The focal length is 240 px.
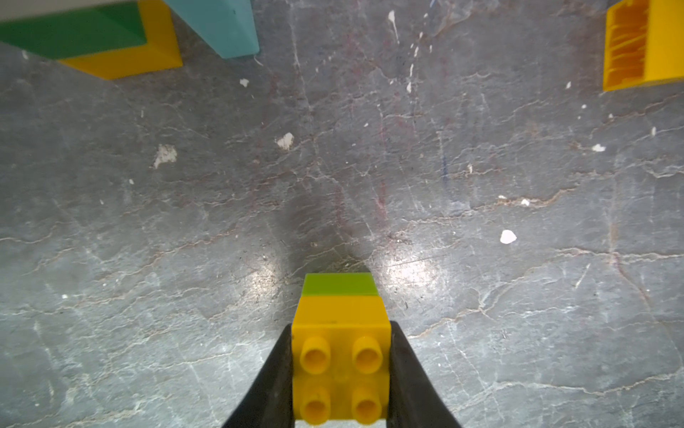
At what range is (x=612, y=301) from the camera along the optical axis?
0.400ft

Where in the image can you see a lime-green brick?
(338, 285)

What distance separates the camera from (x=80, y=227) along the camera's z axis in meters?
0.104

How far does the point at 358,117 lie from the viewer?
0.335ft

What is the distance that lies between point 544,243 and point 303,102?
5.07 inches

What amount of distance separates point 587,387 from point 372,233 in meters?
0.145

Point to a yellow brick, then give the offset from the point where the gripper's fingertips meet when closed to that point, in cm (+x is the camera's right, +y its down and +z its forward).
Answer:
[340, 356], offset (0.0, -0.7, -2.2)

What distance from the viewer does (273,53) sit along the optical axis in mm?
97

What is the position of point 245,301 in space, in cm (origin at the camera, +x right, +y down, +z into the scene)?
(-4.5, 4.2, 11.2)

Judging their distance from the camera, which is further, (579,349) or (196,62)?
(579,349)

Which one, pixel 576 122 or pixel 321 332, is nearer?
pixel 321 332

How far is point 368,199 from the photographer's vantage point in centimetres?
10.8

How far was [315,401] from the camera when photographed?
0.072 metres

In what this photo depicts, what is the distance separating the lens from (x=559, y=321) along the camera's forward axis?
12.2 cm

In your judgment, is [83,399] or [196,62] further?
[83,399]

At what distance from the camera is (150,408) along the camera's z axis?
4.67 inches

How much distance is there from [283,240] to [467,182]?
0.087m

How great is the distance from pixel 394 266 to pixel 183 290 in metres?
0.098

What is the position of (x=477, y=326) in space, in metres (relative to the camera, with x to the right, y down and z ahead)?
(0.068, 0.057, 0.120)
